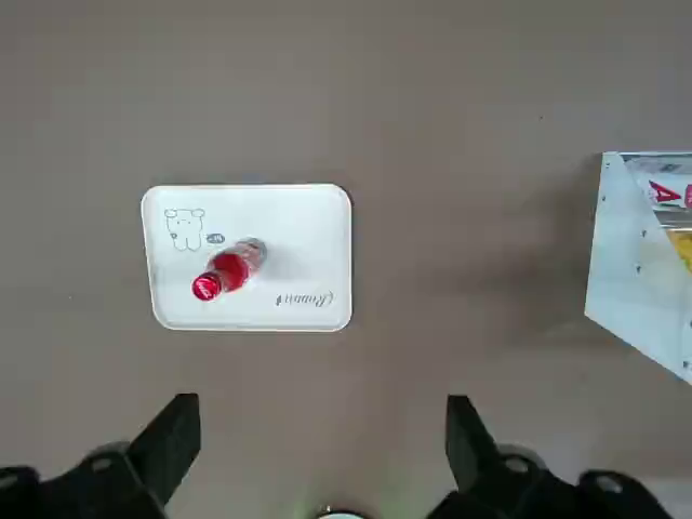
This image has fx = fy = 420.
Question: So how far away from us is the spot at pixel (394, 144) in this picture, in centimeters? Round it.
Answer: The spot at pixel (394, 144) has a depth from the camera of 58 cm.

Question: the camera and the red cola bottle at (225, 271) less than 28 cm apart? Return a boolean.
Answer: false

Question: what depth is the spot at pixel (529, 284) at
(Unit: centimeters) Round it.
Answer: The estimated depth of the spot at pixel (529, 284) from the camera is 62 cm.

